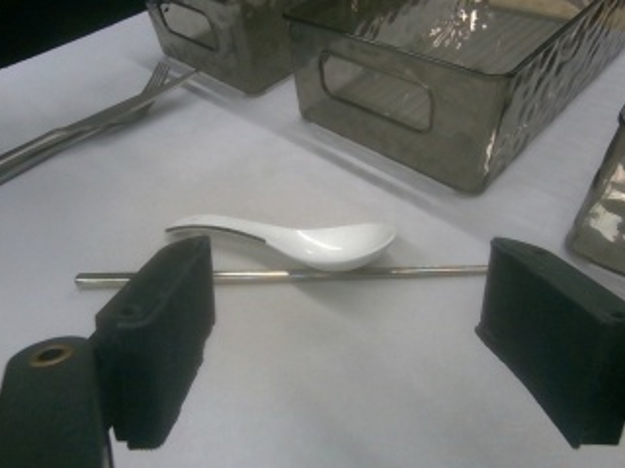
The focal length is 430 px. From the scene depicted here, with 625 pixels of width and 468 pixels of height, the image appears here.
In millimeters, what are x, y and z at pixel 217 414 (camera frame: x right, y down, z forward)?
(-40, 77, 181)

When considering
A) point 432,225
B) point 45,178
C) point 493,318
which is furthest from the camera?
point 45,178

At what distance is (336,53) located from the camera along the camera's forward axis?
0.25 m

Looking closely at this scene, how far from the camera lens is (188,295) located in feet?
0.27

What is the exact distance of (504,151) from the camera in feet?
0.79

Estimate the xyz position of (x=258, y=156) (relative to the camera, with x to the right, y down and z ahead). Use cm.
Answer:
(-3.8, -5.4, 29.7)

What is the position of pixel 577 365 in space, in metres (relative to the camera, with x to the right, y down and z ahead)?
(0.046, 0.023, 0.074)

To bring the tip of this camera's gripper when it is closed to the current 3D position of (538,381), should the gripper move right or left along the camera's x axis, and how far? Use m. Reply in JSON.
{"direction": "right", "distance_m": 0.037}

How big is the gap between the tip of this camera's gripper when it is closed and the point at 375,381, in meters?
0.09

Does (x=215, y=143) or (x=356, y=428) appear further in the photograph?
(x=215, y=143)

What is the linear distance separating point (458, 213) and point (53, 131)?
0.30 m

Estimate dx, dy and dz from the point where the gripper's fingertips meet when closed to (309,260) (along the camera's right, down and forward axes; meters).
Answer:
(-0.010, 0.007, 0.102)

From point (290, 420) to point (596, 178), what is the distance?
0.17m

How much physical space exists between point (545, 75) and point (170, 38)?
0.32m

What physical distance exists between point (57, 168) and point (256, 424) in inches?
9.93

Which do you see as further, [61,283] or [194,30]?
[194,30]

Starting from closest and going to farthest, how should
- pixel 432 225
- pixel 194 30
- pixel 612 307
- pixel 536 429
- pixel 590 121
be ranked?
pixel 612 307, pixel 536 429, pixel 432 225, pixel 590 121, pixel 194 30

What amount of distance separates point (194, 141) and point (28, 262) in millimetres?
137

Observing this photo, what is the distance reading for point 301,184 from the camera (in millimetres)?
273

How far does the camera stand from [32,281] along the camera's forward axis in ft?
0.80

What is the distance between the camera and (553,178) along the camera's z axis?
0.828 feet

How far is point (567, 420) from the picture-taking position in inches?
3.02

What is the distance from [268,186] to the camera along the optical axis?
0.28 metres

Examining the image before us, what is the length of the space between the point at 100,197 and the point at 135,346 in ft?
0.84

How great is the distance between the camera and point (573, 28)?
224mm

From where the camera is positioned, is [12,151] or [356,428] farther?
[12,151]

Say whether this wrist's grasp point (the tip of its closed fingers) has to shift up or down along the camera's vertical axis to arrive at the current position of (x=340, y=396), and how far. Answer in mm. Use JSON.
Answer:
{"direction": "down", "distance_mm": 63}
